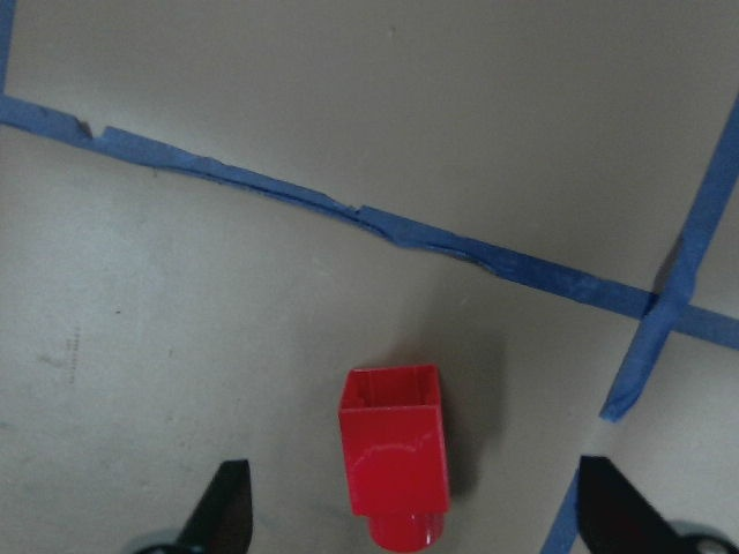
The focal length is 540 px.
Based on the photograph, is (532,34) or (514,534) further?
(514,534)

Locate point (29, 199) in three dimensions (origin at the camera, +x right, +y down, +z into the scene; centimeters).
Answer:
(-12.0, -2.7, 18.8)

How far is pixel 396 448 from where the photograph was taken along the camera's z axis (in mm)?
162

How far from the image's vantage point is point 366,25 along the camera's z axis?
16.7cm

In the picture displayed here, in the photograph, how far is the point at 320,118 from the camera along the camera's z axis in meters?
0.174

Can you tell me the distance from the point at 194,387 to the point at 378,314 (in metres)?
0.074

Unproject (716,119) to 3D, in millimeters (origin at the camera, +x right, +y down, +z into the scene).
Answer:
(106, -49, 165)

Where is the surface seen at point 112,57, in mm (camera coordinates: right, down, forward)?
(-85, -72, 175)

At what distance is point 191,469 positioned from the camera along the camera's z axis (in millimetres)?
207

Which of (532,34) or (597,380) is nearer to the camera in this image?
(532,34)

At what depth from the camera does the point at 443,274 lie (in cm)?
18.2

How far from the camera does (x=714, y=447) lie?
189 mm

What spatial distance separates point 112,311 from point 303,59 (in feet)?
0.366

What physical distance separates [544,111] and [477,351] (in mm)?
82

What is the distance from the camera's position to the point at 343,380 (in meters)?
0.194

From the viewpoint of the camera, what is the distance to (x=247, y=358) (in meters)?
0.195

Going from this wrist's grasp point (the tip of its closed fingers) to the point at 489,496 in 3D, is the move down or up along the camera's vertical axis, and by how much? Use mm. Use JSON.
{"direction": "down", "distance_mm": 24}

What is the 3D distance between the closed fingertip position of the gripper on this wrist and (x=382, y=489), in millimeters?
12

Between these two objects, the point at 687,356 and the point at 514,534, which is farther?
the point at 514,534

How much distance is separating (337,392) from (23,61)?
0.155 metres

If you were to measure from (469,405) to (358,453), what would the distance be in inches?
1.92

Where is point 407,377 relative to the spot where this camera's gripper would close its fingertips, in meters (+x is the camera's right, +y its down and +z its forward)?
(0.000, -0.023, 0.023)

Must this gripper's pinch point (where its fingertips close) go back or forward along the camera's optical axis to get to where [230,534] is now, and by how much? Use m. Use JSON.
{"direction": "back", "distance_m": 0.035}

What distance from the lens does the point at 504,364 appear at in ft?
0.616

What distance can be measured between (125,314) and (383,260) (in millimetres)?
96
